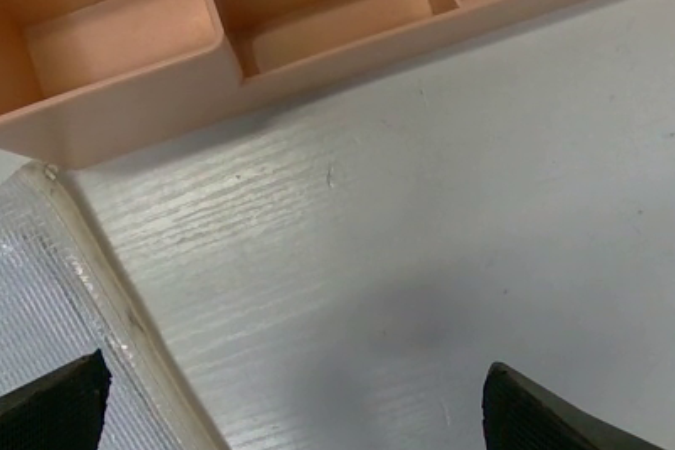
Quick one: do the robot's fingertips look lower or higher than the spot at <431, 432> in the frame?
higher

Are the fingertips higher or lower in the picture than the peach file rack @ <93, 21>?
lower

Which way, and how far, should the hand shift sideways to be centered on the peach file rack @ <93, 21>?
0.087 m to the left

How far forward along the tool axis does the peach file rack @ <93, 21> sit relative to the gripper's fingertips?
about 0.171 m

